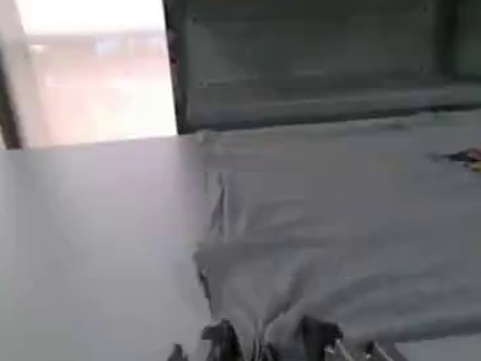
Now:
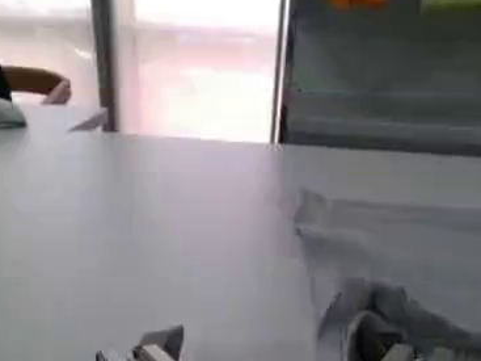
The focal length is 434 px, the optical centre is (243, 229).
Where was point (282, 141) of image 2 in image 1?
[182, 133]
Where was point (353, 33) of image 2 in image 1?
[243, 20]
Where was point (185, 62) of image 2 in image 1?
[82, 71]
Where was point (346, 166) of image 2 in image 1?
[220, 148]
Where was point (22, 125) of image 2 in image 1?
out of view
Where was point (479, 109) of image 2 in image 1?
[374, 78]
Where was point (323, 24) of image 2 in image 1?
[211, 14]
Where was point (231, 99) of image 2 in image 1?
[136, 102]
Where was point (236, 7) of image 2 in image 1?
[124, 8]
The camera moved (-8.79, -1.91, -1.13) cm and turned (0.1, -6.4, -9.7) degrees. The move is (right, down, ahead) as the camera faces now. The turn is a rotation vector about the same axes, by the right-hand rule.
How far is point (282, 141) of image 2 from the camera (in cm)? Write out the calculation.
Same point in image 1: (182, 133)
Lens distortion: small
Corrected for the turn = (182, 133) rotated by (-0.1, 6.4, 9.7) degrees = (247, 130)
Parallax in x = 247 - 282 = -35 px
Pixels from centre = 247 - 243 = 4 px
Depth = (focal length * move right - pixels from centre * move ahead) / parallax = (434 * (-8.79) - 4 * (-1.13)) / (-35) = (-3814.86 - (-4.52)) / (-35) = -3810.34 / (-35) = 108.9 cm
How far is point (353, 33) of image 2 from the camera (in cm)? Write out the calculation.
Same point in image 1: (243, 20)
Lens distortion: small
Corrected for the turn = (243, 20) rotated by (-0.1, 6.4, 9.7) degrees = (327, 26)
Parallax in x = 327 - 353 = -26 px
Pixels from centre = 327 - 243 = 84 px
Depth = (focal length * move right - pixels from centre * move ahead) / parallax = (434 * (-8.79) - 84 * (-1.13)) / (-26) = (-3814.86 - (-94.92)) / (-26) = -3719.94 / (-26) = 143.1 cm
